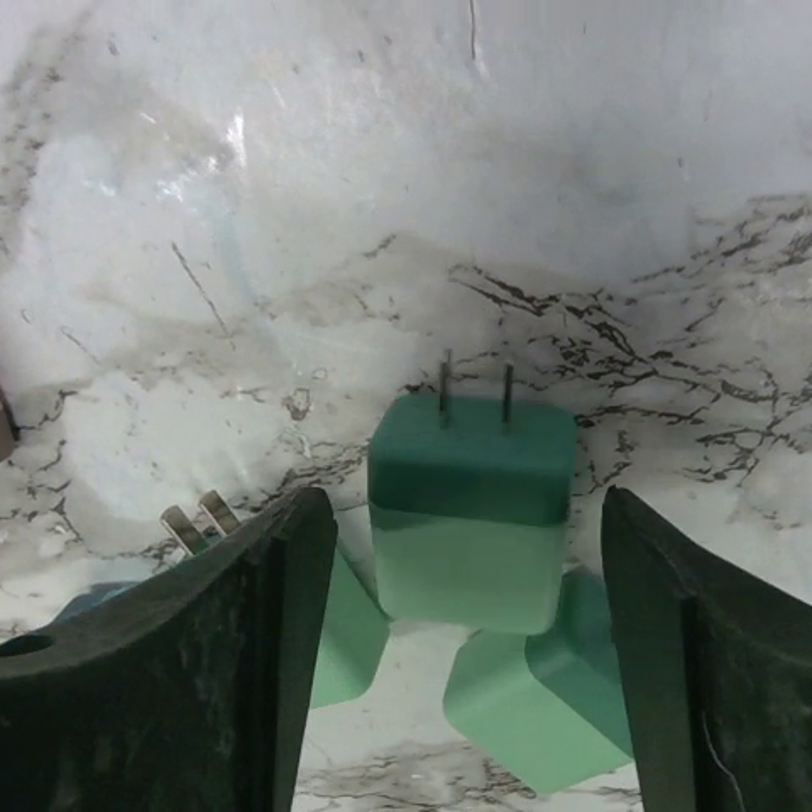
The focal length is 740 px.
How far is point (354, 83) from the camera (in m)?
0.137
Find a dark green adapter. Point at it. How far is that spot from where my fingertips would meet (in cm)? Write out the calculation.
Where the fingertips would meet: at (465, 503), depth ~ 14.9 cm
Dark green adapter: at (469, 455), depth ~ 14.0 cm
Forward = object depth - fingertip depth = 14.0 - 14.9 = -0.9 cm
Right of the fingertips ~ 0.1 cm
Down from the fingertips ~ -1.0 cm
Straight-line distance = sqrt(forward**2 + right**2 + down**2) = sqrt((-0.9)**2 + 0.1**2 + (-1.0)**2) = 1.3 cm
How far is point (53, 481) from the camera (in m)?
0.200
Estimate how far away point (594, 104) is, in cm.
13.2
